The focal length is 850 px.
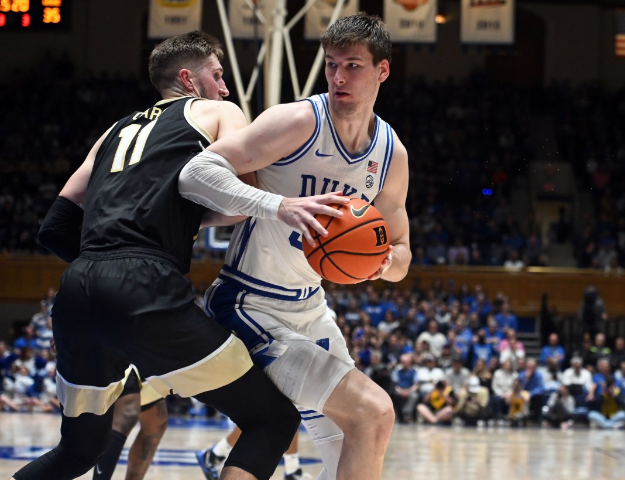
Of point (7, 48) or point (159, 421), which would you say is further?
point (7, 48)

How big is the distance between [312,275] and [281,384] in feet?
1.71

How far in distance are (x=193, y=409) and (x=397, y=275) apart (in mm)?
10638

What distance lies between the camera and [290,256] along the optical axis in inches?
139

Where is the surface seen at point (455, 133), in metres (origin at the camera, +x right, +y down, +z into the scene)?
(3.89, -2.88, 23.02)

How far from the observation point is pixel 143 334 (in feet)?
9.84

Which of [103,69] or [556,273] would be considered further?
[103,69]

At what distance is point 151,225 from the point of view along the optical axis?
3123 mm

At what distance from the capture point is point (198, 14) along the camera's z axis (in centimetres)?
1490

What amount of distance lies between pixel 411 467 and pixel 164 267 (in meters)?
5.37

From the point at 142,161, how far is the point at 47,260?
1628 cm

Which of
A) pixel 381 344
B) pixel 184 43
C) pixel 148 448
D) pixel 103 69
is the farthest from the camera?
pixel 103 69

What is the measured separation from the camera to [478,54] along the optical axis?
83.4 feet

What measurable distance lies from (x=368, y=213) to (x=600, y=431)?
36.9 ft

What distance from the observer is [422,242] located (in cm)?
1978

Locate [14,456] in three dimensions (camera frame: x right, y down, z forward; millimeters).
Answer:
(-2669, 1937, 7594)

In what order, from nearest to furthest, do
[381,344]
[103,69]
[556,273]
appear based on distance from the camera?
[381,344]
[556,273]
[103,69]

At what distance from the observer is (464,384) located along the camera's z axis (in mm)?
13914

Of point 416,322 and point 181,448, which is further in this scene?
point 416,322

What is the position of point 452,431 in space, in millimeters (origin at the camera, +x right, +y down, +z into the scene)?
(2034, 2769, 12289)

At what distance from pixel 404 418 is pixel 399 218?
10.2m

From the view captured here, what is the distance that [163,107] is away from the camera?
357cm

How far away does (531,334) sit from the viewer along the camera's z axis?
18.2 metres
